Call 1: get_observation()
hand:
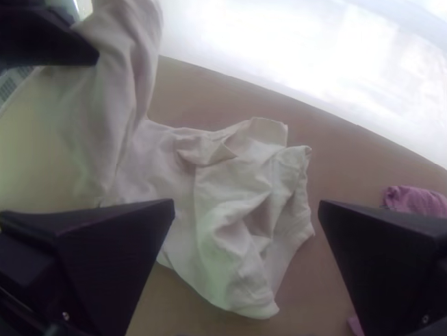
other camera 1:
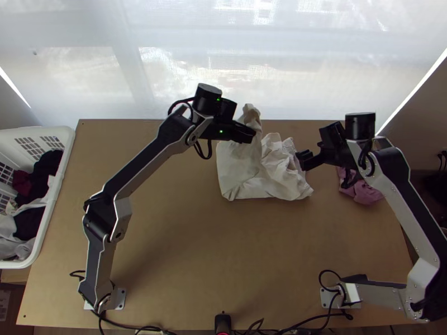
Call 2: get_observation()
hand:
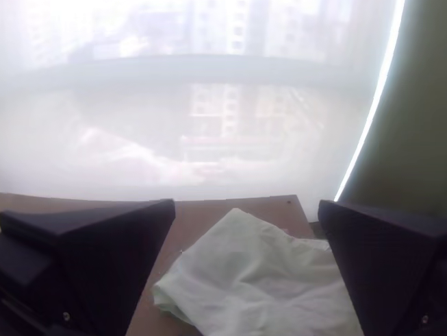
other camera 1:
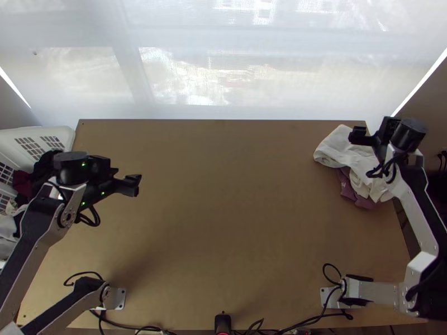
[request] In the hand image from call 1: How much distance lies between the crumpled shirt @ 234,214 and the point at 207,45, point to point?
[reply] 61.7 centimetres.
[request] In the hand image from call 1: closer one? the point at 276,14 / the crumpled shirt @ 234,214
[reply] The crumpled shirt @ 234,214.
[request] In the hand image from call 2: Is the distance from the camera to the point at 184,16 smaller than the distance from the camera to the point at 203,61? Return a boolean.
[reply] True
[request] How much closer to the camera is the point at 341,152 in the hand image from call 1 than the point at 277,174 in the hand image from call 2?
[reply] 31.9 centimetres.
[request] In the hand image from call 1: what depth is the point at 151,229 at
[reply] 9.0 centimetres.
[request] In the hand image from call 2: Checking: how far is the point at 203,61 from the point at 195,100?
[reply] 9.3 centimetres.
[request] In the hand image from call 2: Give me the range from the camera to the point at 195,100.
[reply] 51.9 centimetres.
